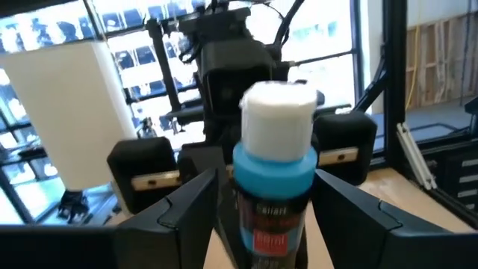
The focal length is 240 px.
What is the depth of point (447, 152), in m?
0.575
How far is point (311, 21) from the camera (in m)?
3.030
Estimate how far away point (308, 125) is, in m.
0.082
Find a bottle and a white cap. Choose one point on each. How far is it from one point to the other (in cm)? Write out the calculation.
Bottle: at (274, 155), depth ≈ 8.3 cm
White cap: at (278, 103), depth ≈ 7.7 cm
Offset in the image plane ≈ 1.7 cm
Depth offset = 8.3 - 7.7 = 0.6 cm
Distance = sqrt(offset in the image plane^2 + depth offset^2) = sqrt(1.7^2 + 0.6^2) = 1.8 cm
